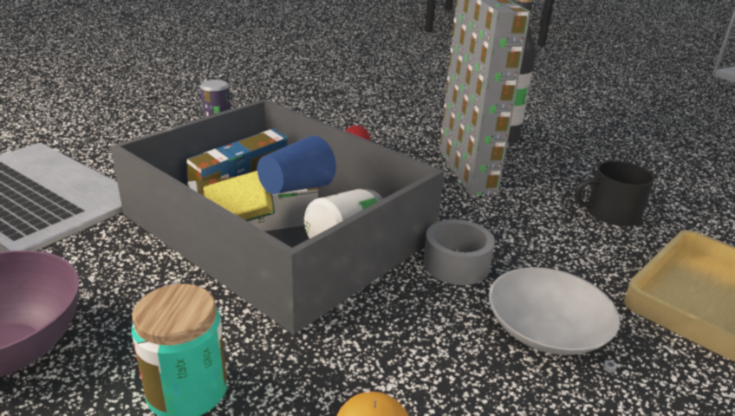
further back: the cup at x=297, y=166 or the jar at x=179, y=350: the cup
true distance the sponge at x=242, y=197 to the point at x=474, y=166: 413 mm
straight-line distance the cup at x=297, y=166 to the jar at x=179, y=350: 324 mm
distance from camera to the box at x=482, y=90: 973 mm
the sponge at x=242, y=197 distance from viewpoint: 835 mm
